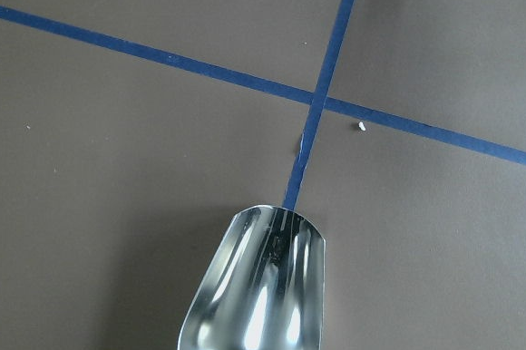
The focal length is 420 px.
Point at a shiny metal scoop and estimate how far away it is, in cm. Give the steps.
Pixel: (250, 335)
Edges: (195, 296), (322, 299)
Apparent size = √((322 - 195)² + (299 - 296)²) = 127 px
Real size ≈ 9.2 cm
Depth = focal length · real size / apparent size = 420 · 9.2 / 127 = 30.4 cm
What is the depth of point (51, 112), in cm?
32.9
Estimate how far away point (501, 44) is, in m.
0.33
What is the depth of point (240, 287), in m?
0.30
